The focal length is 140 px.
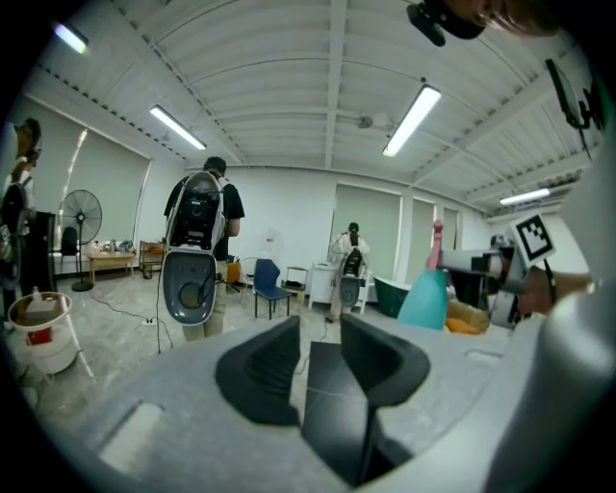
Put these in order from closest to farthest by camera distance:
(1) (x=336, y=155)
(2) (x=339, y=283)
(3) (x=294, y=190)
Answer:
(2) (x=339, y=283) → (1) (x=336, y=155) → (3) (x=294, y=190)

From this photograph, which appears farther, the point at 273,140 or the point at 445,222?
the point at 445,222

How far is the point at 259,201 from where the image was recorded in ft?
9.221

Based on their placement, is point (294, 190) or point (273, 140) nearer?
point (273, 140)

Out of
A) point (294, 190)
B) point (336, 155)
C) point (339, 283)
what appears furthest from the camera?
point (294, 190)

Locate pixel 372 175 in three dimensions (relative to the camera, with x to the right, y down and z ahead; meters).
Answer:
(1.151, -1.348, 2.572)

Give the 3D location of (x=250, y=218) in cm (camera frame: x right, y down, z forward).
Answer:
(-129.2, -54.4, 280.7)

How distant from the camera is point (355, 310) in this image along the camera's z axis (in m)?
2.390

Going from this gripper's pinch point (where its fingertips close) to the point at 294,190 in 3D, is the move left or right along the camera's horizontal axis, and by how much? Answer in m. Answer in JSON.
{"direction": "left", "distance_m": 0.409}

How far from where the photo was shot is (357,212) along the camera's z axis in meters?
2.848

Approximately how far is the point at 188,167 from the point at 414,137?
471.4 centimetres

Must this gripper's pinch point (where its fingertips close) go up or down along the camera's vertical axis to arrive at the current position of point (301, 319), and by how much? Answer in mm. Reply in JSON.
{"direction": "down", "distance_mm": 995}

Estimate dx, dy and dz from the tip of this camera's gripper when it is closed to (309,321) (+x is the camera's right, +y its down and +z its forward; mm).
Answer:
(-70, 1008, 1764)

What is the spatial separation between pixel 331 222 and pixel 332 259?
2.351ft

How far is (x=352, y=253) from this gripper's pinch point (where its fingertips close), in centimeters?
184.2

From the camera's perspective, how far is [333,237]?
2.832 metres

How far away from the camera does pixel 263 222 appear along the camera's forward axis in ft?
9.212

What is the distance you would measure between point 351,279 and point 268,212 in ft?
6.669

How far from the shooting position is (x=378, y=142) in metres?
1.855

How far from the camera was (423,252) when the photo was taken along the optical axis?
2.794 m

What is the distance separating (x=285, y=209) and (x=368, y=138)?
1.923 metres

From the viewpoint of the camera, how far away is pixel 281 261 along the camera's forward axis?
9.195 feet

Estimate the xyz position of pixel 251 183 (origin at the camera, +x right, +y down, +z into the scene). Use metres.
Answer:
(-1.320, -1.301, 2.813)

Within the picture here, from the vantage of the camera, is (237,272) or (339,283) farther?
(237,272)

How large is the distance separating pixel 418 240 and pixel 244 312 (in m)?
3.551

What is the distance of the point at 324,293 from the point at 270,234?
142.4 centimetres

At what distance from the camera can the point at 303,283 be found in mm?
2375
